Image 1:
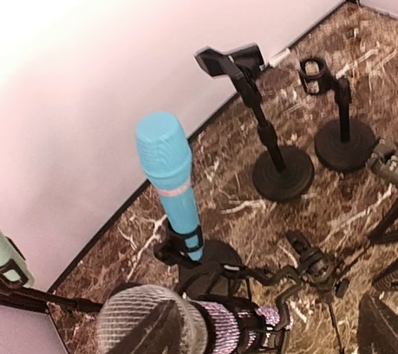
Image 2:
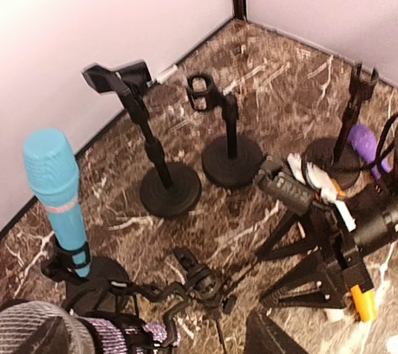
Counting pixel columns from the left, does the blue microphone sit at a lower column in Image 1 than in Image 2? no
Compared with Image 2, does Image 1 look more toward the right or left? left
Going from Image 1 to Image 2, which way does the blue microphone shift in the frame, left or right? left
